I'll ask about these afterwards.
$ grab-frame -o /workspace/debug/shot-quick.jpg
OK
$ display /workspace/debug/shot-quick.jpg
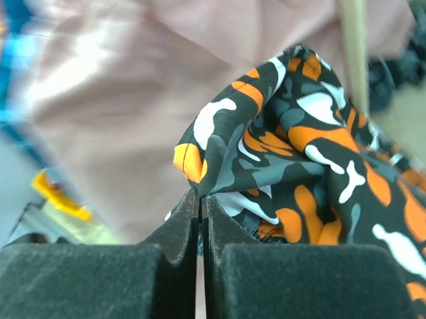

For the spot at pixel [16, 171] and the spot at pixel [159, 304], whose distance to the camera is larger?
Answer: the spot at pixel [16, 171]
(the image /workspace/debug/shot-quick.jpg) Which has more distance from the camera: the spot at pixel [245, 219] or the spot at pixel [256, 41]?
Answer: the spot at pixel [256, 41]
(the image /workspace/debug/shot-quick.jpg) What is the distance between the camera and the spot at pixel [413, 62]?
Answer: approximately 38.7 centimeters
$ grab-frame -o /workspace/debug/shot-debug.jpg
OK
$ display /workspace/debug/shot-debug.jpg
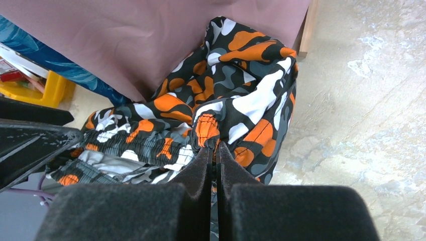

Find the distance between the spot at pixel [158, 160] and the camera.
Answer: approximately 22.2 centimeters
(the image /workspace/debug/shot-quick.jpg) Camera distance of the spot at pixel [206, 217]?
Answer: approximately 10.3 centimeters
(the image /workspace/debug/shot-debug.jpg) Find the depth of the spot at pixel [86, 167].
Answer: approximately 24.1 centimeters
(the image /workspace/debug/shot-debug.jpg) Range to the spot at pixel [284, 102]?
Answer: approximately 19.7 centimeters
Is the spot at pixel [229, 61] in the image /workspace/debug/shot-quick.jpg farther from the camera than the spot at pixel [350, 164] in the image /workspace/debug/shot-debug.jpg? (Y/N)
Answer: N
